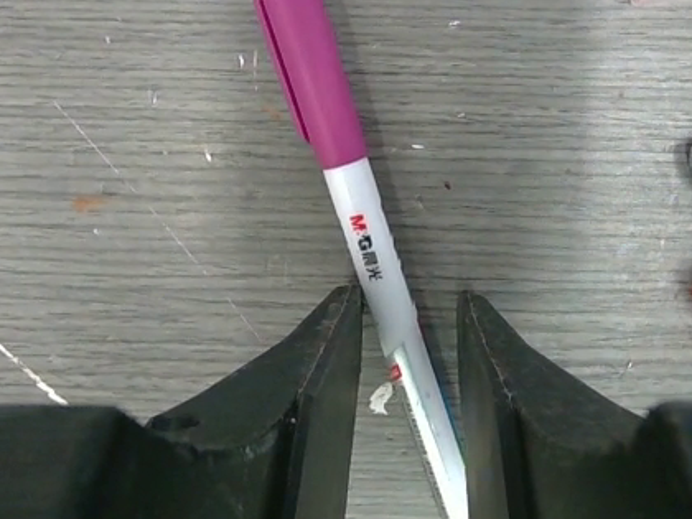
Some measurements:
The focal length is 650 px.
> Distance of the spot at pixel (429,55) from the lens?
Its depth is about 13.5 cm.
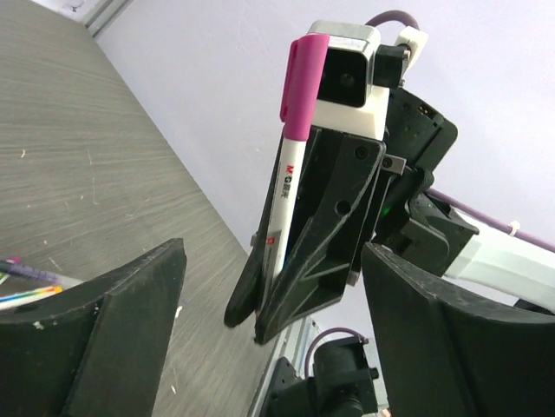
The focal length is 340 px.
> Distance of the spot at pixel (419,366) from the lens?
Its depth is about 9.1 cm.
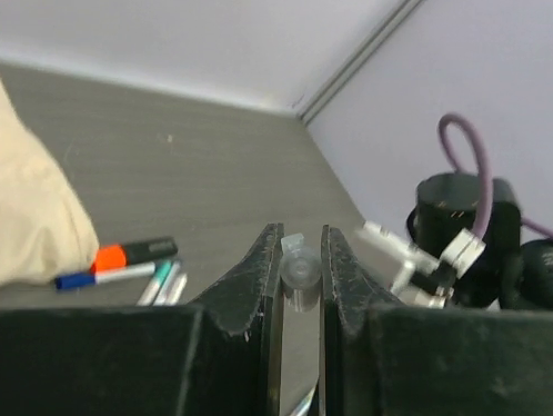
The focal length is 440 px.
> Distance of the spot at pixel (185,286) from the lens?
Its depth is about 51.8 cm.
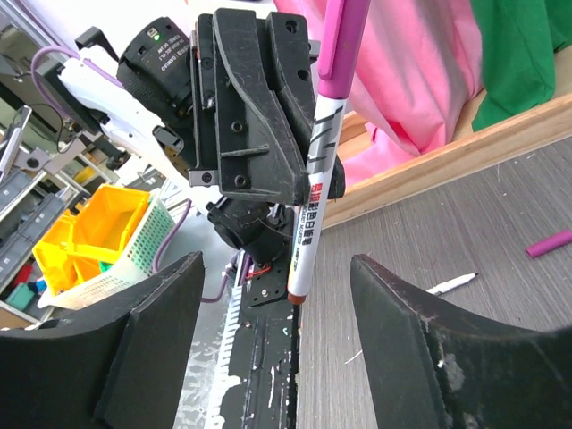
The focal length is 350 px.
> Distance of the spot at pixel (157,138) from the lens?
Its depth is about 33.8 cm.
